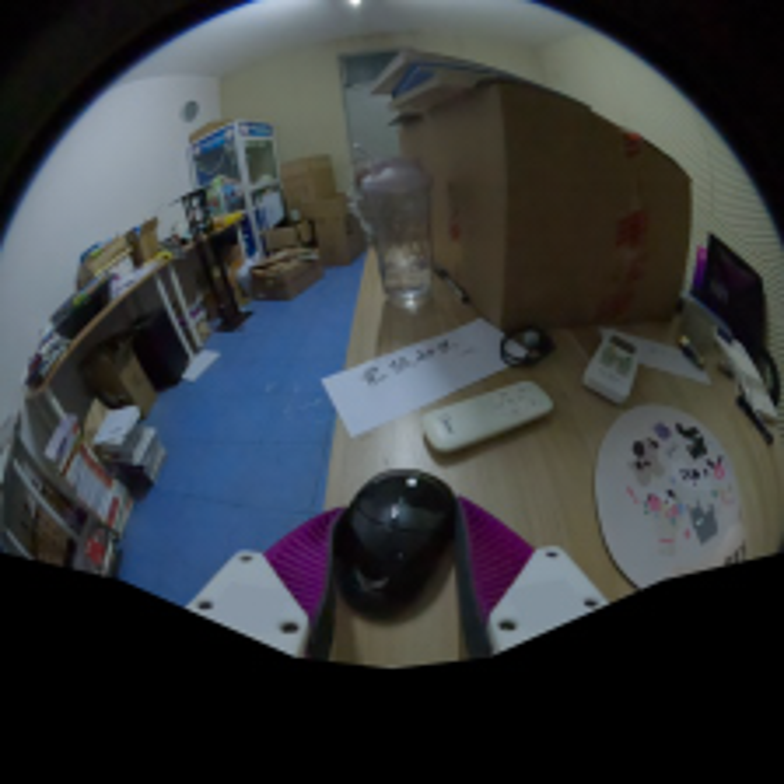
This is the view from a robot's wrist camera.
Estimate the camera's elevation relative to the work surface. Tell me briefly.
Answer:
The camera is at 0.203 m.
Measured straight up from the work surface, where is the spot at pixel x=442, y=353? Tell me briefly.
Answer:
It's 0.000 m up.
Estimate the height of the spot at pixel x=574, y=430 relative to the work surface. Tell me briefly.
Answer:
It's 0.000 m up.
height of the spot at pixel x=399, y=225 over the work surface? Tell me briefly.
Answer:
Its height is 0.125 m.
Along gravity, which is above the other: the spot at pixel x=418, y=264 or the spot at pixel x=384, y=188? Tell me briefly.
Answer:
It's the spot at pixel x=384, y=188.
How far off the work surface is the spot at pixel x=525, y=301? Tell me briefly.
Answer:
Its height is 0.044 m.
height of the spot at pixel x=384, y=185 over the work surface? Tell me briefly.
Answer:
Its height is 0.181 m.
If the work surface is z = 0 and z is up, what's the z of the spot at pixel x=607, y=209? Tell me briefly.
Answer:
Its height is 0.176 m.
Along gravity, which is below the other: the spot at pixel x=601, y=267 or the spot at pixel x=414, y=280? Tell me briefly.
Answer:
The spot at pixel x=414, y=280 is lower.
